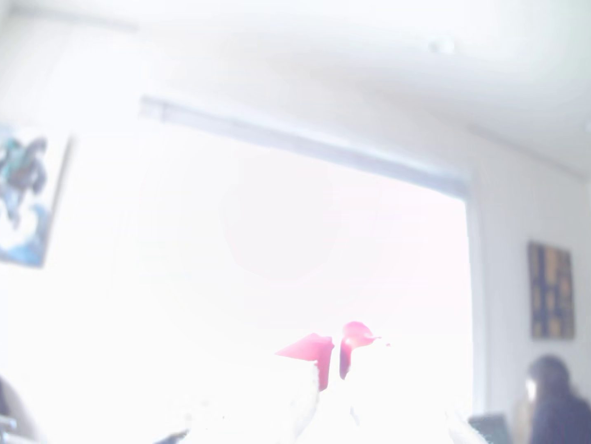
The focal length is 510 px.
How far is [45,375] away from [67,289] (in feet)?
0.950

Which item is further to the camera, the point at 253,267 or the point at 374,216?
the point at 374,216

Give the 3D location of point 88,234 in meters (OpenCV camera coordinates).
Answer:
(-0.664, 0.039, 1.519)

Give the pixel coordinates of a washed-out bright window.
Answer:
[259, 255]

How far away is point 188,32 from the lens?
1.946 metres

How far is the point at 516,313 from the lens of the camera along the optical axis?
2.198m

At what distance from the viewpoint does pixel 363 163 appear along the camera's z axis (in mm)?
2100

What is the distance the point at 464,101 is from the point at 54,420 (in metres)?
2.173

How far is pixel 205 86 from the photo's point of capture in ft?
6.273

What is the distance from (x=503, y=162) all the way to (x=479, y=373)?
1.184 meters

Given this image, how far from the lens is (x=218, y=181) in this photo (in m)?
1.799

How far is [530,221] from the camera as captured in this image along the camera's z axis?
2.472m

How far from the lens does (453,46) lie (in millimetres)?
1920

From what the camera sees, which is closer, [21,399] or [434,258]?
[21,399]

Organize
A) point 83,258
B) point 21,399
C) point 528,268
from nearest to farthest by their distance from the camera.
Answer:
1. point 21,399
2. point 83,258
3. point 528,268

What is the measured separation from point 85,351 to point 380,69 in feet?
5.341

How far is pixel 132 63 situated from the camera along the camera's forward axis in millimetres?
1814

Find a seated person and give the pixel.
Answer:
[559, 405]

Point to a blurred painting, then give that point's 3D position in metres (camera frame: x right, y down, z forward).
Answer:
(8,192), at (-0.951, -0.105, 1.435)

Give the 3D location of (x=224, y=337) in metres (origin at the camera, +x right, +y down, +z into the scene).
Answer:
(-0.230, 0.374, 1.599)
